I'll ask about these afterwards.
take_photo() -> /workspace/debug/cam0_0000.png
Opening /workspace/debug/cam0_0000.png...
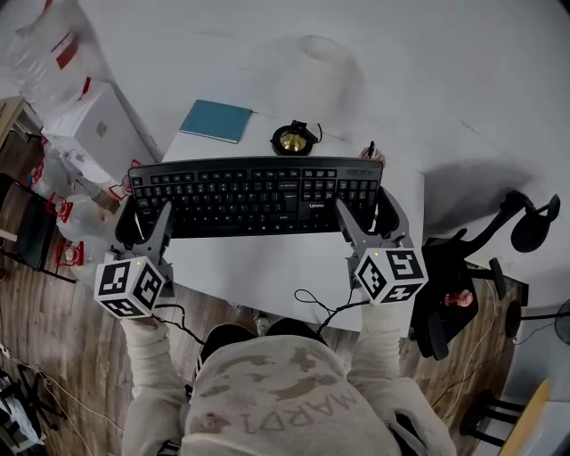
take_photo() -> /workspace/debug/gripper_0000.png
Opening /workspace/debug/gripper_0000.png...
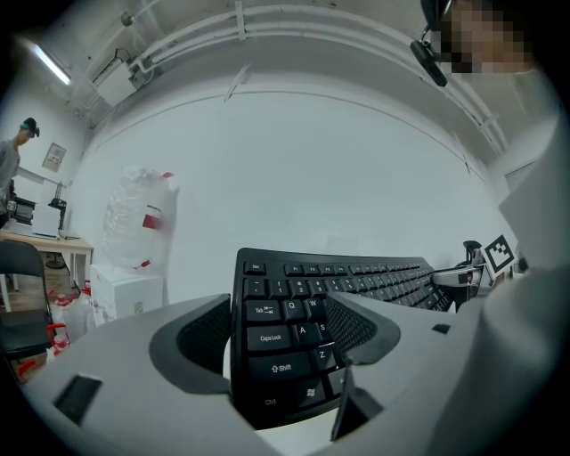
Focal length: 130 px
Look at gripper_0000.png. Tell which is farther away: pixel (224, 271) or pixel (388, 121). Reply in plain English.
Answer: For pixel (224, 271) versus pixel (388, 121), the deeper object is pixel (388, 121).
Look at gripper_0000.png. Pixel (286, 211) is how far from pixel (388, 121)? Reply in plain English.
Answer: The direct distance between pixel (388, 121) and pixel (286, 211) works out to 108.2 centimetres.
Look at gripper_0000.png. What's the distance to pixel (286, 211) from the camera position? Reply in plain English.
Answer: The depth at pixel (286, 211) is 60.6 centimetres.
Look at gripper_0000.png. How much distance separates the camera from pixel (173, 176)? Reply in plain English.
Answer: The camera is separated from pixel (173, 176) by 65.0 centimetres.
